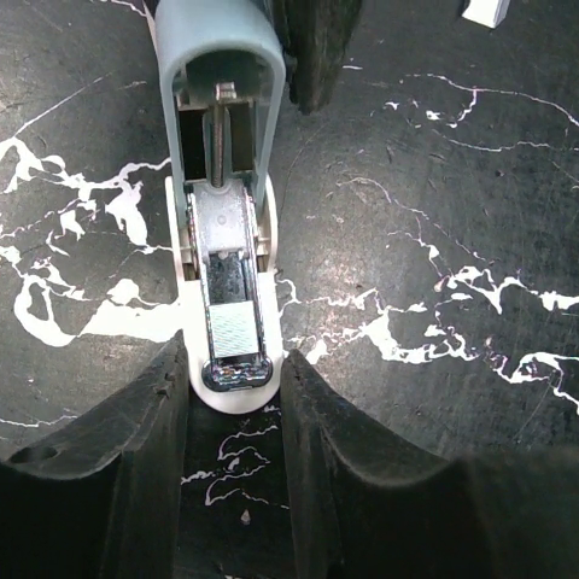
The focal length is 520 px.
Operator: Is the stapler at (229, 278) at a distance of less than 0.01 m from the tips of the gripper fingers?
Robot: No.
